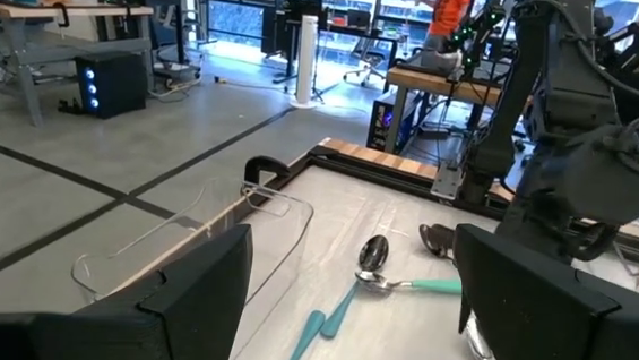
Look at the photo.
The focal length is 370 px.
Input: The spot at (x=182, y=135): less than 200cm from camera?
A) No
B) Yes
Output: A)
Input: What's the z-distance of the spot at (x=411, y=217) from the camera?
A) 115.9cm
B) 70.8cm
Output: B)
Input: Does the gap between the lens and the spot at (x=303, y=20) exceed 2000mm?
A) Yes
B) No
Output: A)
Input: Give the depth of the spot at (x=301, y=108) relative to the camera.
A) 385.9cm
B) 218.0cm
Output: A)
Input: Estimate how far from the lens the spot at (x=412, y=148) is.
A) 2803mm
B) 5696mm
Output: A)
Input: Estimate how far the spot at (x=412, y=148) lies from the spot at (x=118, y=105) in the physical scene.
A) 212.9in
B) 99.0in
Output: B)
